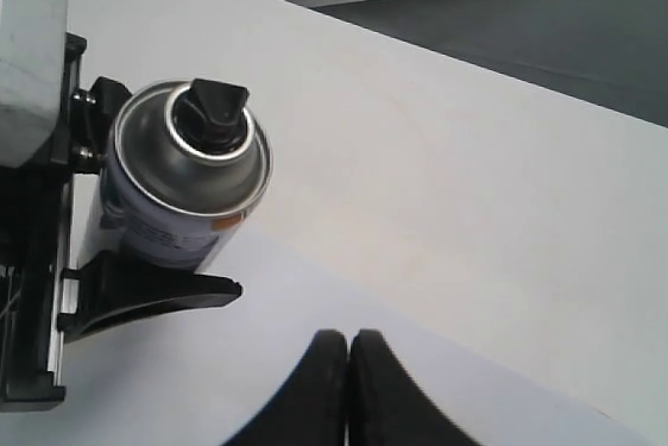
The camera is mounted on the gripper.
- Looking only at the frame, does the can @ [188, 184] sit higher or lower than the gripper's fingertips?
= higher
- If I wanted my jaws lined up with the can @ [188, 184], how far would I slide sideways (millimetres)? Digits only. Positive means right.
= -53
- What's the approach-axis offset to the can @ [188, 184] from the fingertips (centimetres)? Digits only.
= 9.7
